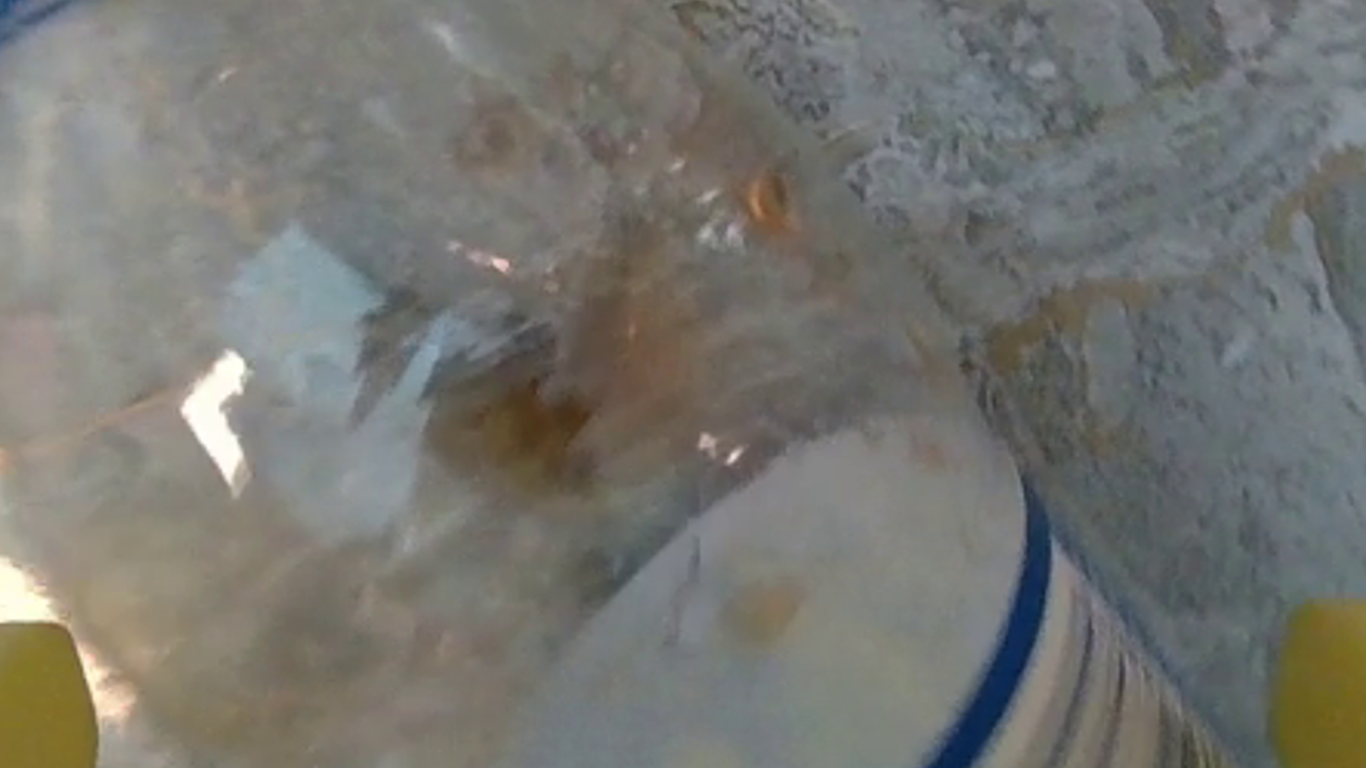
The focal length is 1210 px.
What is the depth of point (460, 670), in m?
0.13
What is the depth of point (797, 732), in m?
0.08
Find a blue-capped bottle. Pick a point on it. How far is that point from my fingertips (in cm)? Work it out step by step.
Where the fingertips would meet: at (680, 667), depth ≈ 9.3 cm
Blue-capped bottle: at (510, 464), depth ≈ 11.9 cm
Forward = object depth - fingertip depth = 11.9 - 9.3 = 2.6 cm
Right of the fingertips ≈ -1.7 cm
Down from the fingertips ≈ -1.0 cm
Straight-line distance = √(forward² + right² + down²) = √(2.6² + (-1.7)² + (-1.0)²) = 3.3 cm
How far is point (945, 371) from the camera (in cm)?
12.6
